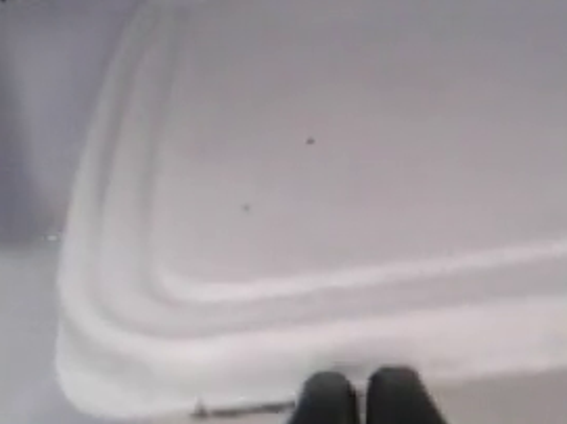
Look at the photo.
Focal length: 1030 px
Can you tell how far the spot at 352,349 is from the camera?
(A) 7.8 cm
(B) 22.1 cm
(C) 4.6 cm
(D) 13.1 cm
D
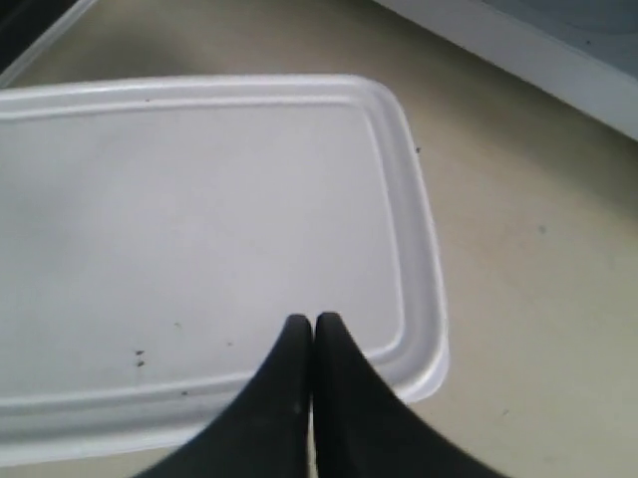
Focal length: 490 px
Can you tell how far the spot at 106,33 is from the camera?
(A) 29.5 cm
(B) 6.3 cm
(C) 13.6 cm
A
